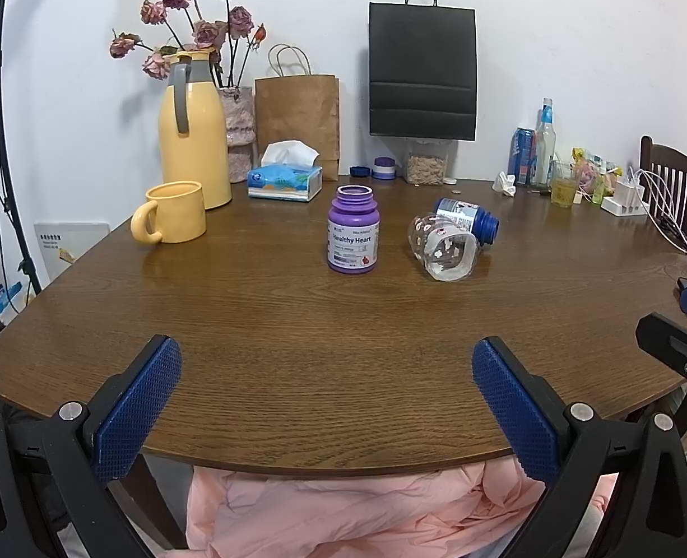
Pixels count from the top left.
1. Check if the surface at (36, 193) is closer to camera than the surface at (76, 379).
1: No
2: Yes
1
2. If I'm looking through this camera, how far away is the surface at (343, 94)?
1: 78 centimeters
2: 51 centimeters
1
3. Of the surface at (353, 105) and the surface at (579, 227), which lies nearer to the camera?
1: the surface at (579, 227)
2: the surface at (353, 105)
1
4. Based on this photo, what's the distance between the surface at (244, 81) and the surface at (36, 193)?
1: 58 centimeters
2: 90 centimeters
2
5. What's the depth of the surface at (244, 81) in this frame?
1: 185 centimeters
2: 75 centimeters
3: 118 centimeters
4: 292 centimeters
2
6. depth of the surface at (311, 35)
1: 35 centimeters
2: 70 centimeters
2
